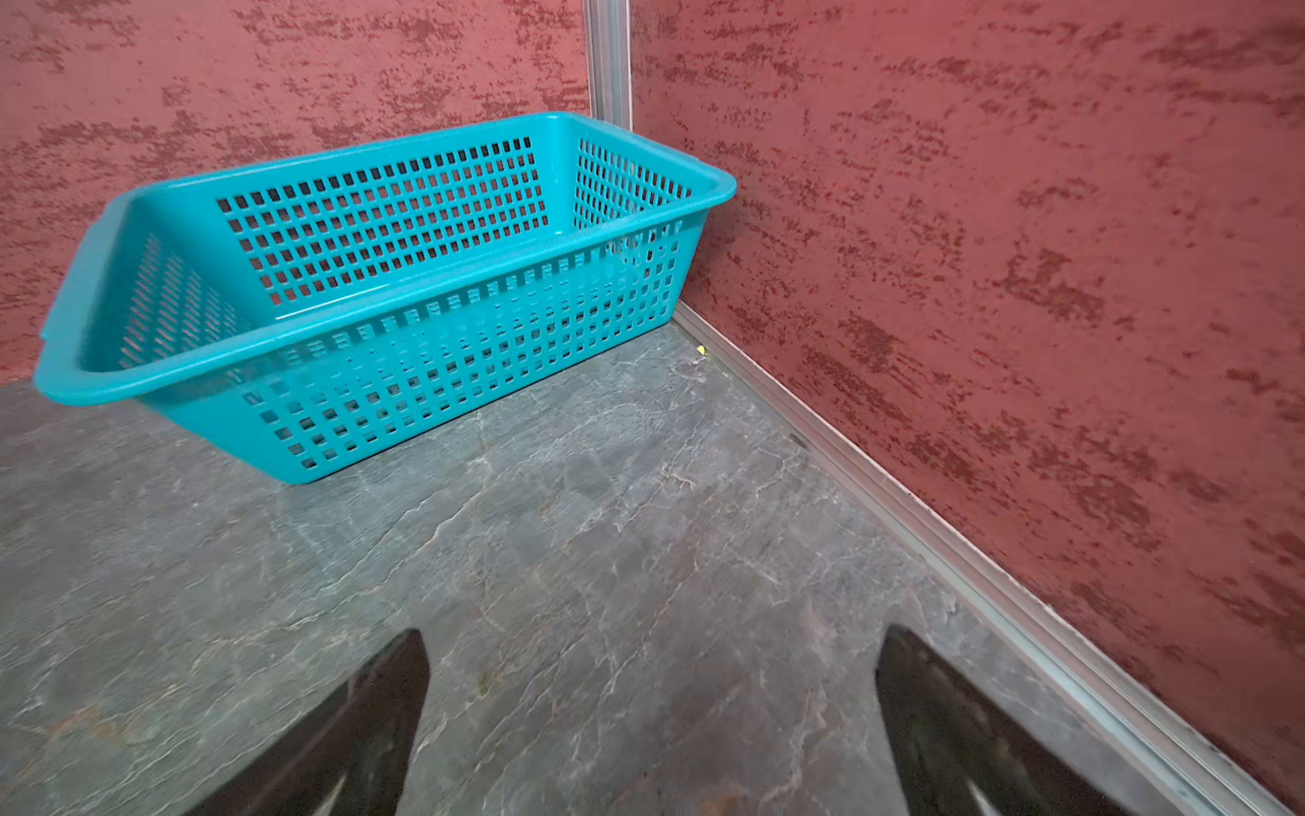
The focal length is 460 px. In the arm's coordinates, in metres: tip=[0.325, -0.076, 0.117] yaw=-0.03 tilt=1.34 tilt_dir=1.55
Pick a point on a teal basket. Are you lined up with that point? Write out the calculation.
Teal basket: at (328, 361)
Going straight down, the gripper lands at: (655, 796)
Error right in the picture ≈ -0.147 m
Error up in the picture ≈ 0.137 m
Picture right, in the arm's axes = (cos(yaw), sin(yaw)) = (cos(-0.03), sin(-0.03)) = (1.000, -0.030)
Picture up, in the arm's axes = (-sin(yaw), cos(yaw)) = (0.030, 1.000)
Move = error right × picture right + error up × picture up = -0.147 × (1.000, -0.030) + 0.137 × (0.030, 1.000) = (-0.143, 0.141) m
Target = tip + move = (0.325, -0.076) + (-0.143, 0.141) = (0.182, 0.065) m
Distance to move = √((-0.143)² + 0.141²) = 0.201 m
Lined up (within 0.02 m)? 0.201 ≥ 0.02, so no
